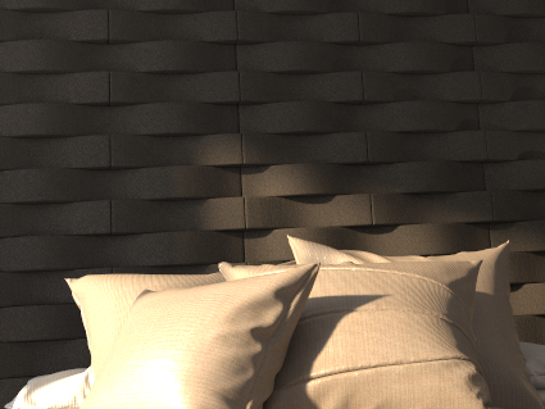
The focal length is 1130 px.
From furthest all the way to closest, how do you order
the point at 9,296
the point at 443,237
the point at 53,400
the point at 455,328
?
the point at 443,237, the point at 9,296, the point at 53,400, the point at 455,328

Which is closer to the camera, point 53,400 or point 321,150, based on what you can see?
point 53,400

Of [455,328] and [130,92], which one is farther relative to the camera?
[130,92]

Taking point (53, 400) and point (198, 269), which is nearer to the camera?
point (53, 400)

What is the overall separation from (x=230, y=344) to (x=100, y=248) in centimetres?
119

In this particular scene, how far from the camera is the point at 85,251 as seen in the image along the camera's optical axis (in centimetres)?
339

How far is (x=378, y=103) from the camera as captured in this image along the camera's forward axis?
143 inches

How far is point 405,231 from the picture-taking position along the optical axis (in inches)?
140

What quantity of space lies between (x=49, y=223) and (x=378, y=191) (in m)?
1.02

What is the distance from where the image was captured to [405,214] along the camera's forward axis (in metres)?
3.57

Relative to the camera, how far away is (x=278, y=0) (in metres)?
3.59

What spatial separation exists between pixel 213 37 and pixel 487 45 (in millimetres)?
927

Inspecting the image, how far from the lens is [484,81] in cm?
366

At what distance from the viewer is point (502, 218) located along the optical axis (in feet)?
11.8

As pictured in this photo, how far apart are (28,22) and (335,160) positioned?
41.0 inches

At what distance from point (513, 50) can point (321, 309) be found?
1579mm

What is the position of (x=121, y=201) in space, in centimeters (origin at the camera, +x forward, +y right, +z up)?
(341, -45, 1)

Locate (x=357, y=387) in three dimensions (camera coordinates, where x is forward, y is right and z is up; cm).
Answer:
(238, 18, -38)

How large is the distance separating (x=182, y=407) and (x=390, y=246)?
57.4 inches

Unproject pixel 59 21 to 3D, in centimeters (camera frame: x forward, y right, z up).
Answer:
(349, -66, 57)

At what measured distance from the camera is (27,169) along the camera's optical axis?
338 centimetres

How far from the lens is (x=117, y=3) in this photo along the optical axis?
3537mm

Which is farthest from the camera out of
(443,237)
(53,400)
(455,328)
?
(443,237)
